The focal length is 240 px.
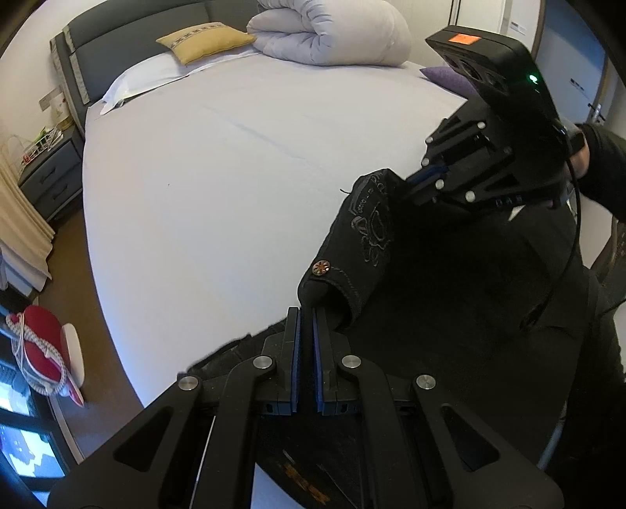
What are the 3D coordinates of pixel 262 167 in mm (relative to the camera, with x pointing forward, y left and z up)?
(368, 72, 143)

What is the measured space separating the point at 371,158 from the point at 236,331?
35.0 centimetres

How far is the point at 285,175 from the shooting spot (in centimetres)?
35.8

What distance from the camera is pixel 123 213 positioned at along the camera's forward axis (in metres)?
0.312

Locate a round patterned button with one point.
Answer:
(321, 268)

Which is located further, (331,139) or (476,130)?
(331,139)

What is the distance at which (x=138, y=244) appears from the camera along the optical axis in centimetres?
28.2

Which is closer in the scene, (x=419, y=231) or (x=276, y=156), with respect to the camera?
(x=419, y=231)

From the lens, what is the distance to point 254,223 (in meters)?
0.305

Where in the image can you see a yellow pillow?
(204,40)

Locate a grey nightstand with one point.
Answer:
(51, 176)

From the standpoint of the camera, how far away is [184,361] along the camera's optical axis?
0.209 metres

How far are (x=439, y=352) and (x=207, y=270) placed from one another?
26.1 cm

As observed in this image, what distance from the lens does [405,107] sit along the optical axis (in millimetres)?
556

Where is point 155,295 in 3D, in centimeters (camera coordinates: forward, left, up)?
(24.6, 18.1, -4.7)

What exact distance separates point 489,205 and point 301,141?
35.1 centimetres

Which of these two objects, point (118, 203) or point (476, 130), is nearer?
point (476, 130)

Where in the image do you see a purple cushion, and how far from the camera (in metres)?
(442, 76), 0.699 metres

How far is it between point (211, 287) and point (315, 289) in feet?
0.513

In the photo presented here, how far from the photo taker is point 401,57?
74.7 centimetres

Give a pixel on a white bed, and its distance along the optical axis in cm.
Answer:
(234,176), 35.4 cm

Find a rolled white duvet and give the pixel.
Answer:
(333, 31)

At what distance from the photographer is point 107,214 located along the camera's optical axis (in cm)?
31.1
